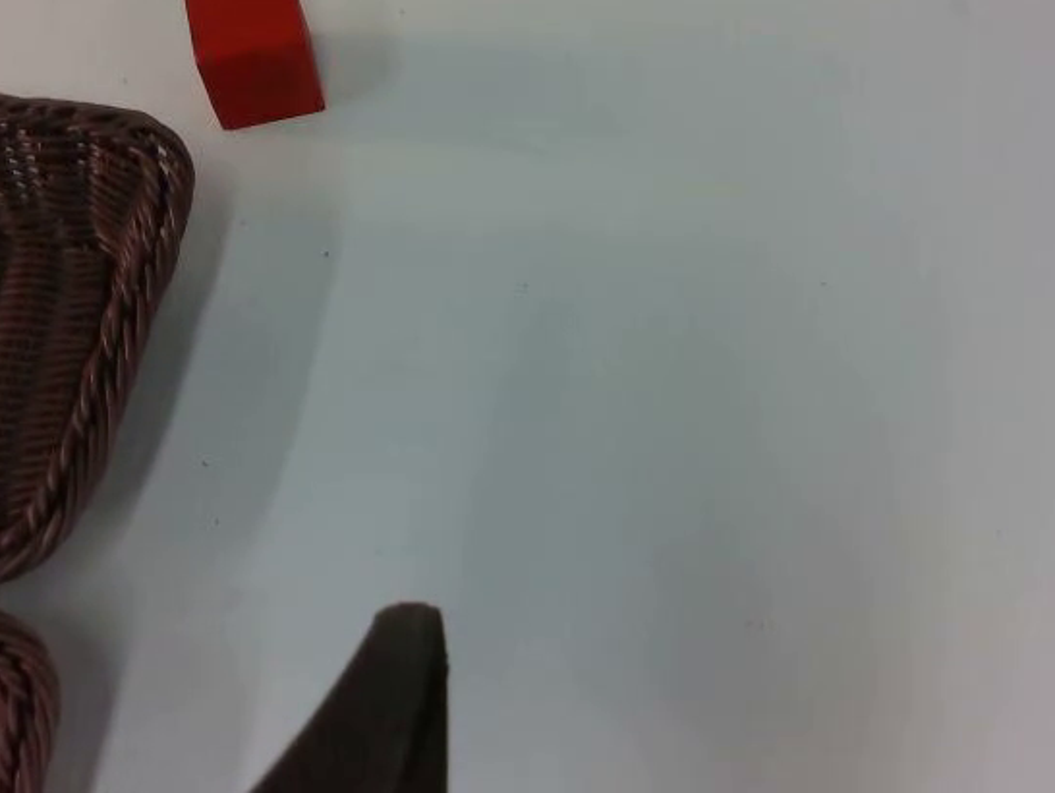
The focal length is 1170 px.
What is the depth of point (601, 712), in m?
0.425
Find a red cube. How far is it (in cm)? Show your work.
Location: (248, 20)
Endpoints: (195, 56), (308, 31)
Apparent size = √((308 − 195)² + (56 − 31)²) = 116 px
Real size ≈ 4.9 cm
Depth = focal length × real size / apparent size = 1170 × 4.9 / 116 = 49.4 cm
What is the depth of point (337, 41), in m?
0.572
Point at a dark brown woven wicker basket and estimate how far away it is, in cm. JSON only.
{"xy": [31, 213], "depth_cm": 50.2}
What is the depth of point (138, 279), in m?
0.440
